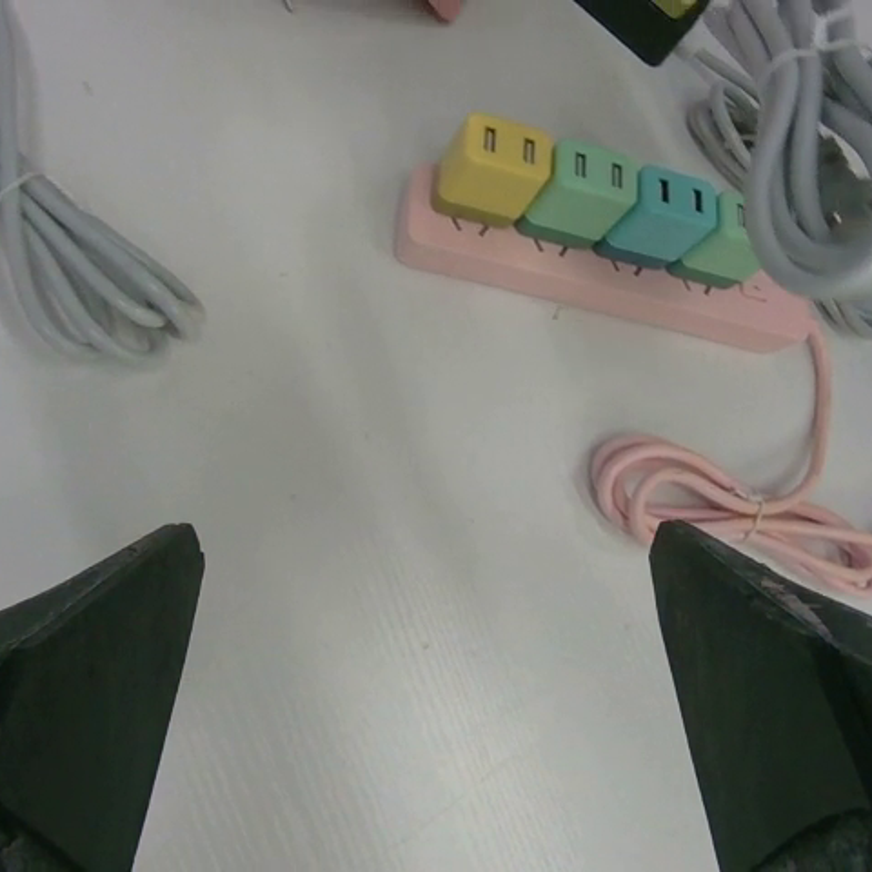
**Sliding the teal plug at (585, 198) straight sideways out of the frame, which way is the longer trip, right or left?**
Left.

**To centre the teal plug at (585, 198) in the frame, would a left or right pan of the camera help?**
Right.

